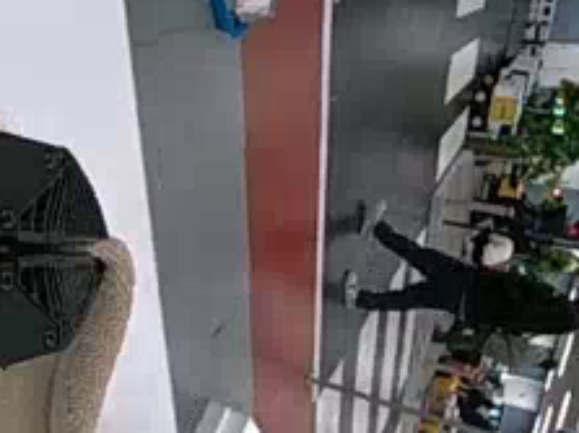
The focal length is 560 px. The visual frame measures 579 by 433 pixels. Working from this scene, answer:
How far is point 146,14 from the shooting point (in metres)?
1.703

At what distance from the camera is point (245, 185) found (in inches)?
96.31

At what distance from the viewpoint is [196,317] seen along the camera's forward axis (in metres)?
2.249

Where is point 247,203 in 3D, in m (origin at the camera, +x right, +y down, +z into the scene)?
(-0.181, -0.055, 2.491)

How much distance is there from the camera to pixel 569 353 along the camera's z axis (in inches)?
384.77

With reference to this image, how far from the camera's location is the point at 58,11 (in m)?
0.431

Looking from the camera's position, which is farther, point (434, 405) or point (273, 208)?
point (434, 405)

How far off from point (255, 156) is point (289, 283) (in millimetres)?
899

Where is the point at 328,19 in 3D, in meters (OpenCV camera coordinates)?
(0.204, -1.022, 2.977)

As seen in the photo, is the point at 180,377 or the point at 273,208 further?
the point at 273,208

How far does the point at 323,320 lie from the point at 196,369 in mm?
1574

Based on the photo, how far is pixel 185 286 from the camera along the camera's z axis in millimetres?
2144

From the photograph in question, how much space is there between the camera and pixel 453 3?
5.811 meters

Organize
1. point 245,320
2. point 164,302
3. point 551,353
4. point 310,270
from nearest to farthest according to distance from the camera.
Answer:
point 164,302, point 245,320, point 310,270, point 551,353

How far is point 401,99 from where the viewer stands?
4.639m

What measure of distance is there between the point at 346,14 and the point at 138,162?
9.585 feet

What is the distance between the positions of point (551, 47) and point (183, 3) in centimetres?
1118.4

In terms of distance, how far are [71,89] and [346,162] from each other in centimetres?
325.0

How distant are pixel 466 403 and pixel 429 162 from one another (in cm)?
519.9

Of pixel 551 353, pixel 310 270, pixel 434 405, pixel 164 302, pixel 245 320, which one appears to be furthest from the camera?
pixel 551 353

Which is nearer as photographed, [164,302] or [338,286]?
[164,302]

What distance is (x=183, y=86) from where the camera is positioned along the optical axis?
6.295 feet

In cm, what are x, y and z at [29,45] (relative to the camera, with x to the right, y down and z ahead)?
(-18.7, -12.3, 41.3)
